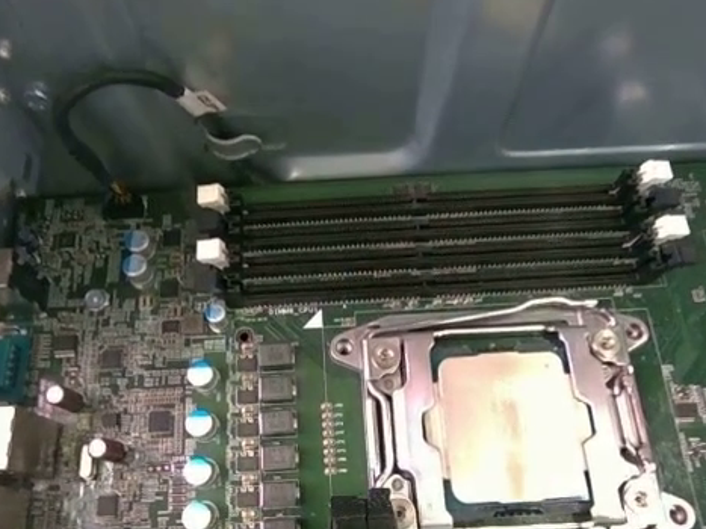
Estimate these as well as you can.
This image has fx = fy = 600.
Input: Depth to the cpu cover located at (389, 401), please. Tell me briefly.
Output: 18.1 cm from the camera.
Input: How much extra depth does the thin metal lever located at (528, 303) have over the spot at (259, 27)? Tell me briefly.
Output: That's about 4.1 cm.
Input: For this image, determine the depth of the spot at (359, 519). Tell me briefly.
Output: Roughly 13.3 cm from the viewpoint.
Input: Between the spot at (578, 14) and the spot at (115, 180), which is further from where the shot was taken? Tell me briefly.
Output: My answer is the spot at (115, 180).
